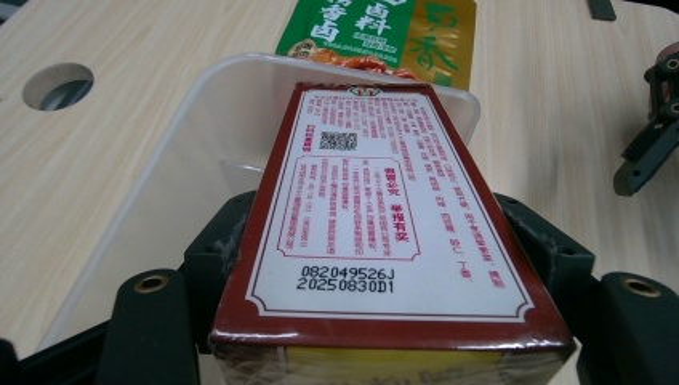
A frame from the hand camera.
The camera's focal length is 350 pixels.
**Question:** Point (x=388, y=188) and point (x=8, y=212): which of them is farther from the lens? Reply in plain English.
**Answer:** I think point (x=8, y=212).

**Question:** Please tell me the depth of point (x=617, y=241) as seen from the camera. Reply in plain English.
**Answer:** I'd estimate 22 cm.

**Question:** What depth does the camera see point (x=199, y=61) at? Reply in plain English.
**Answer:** Maybe 28 cm.

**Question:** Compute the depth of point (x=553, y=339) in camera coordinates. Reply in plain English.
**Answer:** 6 cm, roughly.

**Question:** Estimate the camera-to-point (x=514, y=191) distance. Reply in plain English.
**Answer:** Its depth is about 24 cm.

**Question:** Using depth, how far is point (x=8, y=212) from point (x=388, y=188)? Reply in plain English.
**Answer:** Somewhere around 25 cm.

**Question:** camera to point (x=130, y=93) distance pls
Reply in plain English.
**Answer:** It's 26 cm away.

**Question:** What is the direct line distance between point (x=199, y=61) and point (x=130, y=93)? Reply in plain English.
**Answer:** 6 cm or so.

